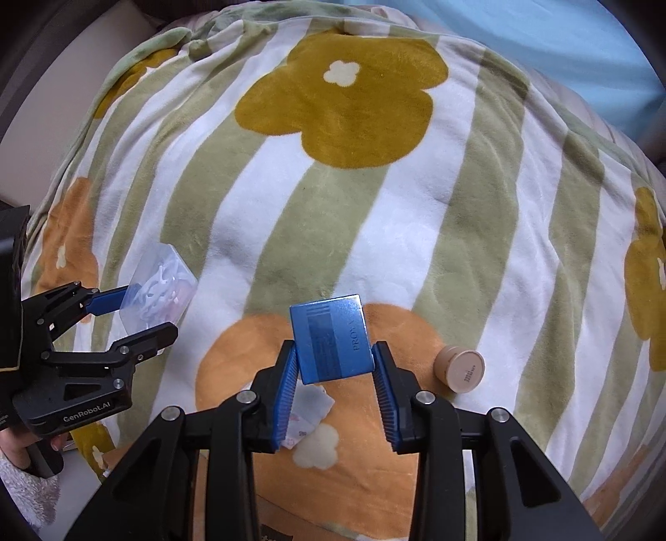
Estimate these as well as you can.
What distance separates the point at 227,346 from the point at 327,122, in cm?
23.9
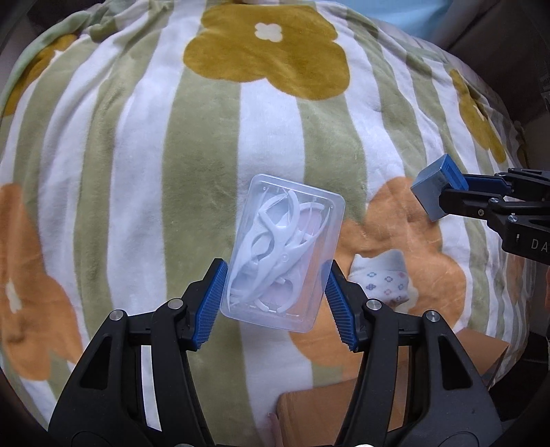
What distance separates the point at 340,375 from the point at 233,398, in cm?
12.6
